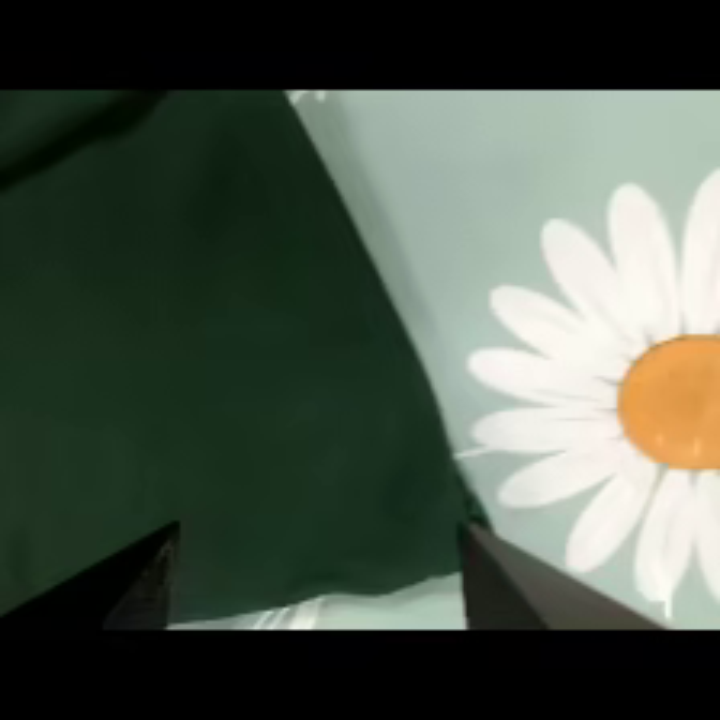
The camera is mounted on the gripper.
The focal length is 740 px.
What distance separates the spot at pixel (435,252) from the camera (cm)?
22.7

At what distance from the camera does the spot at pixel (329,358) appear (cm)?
24.2

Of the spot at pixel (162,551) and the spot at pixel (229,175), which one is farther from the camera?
spot at pixel (229,175)

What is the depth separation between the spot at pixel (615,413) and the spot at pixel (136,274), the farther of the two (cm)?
4.0

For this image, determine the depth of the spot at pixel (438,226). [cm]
22.4

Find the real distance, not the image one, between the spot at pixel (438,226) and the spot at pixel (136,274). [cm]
10.8

